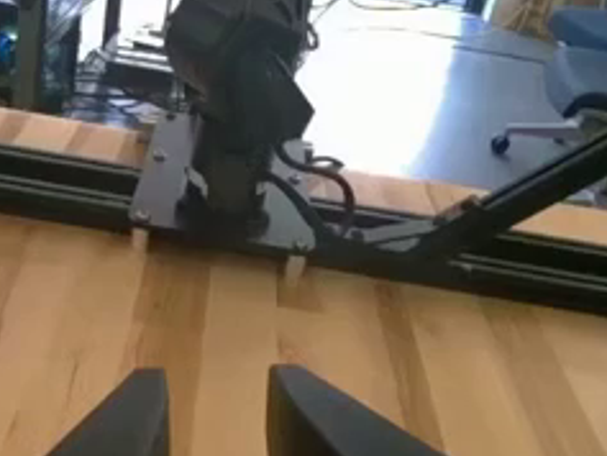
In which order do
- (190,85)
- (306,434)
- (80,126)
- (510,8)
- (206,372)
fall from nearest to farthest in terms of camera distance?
(306,434) < (206,372) < (190,85) < (80,126) < (510,8)

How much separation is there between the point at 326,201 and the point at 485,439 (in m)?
0.22

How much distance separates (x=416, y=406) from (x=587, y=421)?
100mm

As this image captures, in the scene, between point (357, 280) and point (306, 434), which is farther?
point (357, 280)

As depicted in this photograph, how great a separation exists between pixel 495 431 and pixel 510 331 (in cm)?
11.2

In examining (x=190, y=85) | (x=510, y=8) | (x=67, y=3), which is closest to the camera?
(x=190, y=85)

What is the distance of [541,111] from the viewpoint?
12.592 feet

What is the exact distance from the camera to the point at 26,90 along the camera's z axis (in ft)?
6.39

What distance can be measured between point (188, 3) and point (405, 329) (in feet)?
0.81

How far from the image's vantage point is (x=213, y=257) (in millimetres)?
569

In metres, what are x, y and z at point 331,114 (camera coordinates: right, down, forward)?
(0.094, -0.443, 3.314)

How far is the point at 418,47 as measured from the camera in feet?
14.40

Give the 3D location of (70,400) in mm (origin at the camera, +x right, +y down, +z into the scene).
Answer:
(-119, 89, 410)

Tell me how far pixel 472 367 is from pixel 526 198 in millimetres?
121

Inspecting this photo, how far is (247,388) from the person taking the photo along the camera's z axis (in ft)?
1.49

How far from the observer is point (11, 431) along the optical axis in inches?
14.94

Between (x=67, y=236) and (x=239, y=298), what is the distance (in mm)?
126

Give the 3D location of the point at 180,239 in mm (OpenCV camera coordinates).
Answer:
(-85, 8, 559)

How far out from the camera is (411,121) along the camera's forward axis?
11.143 ft

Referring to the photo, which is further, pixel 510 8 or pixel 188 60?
pixel 510 8

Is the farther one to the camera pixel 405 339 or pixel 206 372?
pixel 405 339

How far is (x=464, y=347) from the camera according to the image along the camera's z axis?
1.779 ft

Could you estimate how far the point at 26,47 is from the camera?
1.86m
